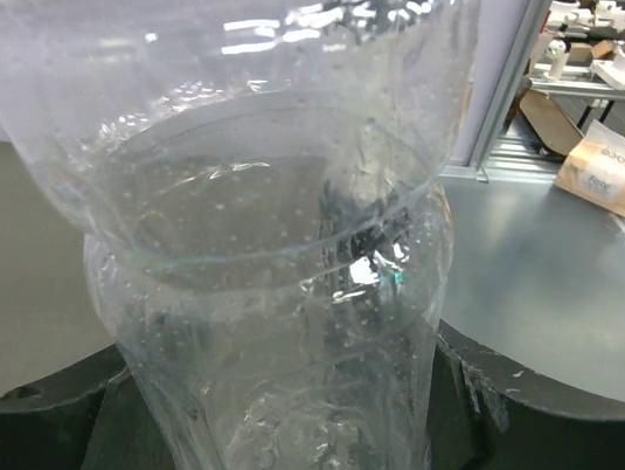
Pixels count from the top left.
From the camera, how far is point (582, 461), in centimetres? 5.5 centimetres or so.
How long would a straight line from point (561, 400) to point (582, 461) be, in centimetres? Estimated: 1.8 centimetres.
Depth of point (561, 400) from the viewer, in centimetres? The camera is 7.2 centimetres from point (561, 400).
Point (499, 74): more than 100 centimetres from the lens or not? No
